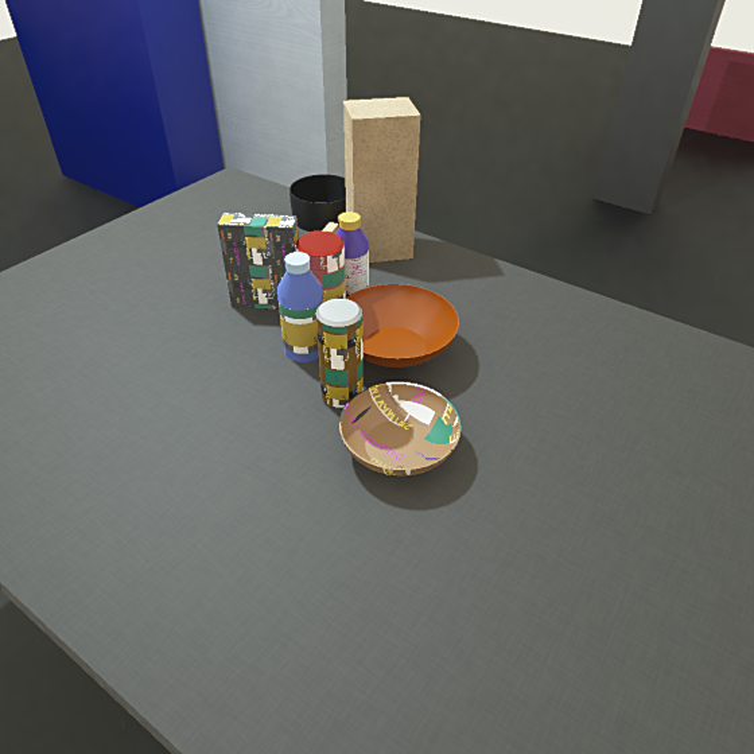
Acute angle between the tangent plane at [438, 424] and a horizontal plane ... 42 degrees
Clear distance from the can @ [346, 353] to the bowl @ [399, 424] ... 1.5 cm
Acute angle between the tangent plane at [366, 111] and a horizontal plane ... 1 degree
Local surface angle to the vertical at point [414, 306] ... 41 degrees
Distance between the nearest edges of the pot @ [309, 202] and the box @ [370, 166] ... 3.8 cm
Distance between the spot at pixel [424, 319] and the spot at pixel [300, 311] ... 18.9 cm
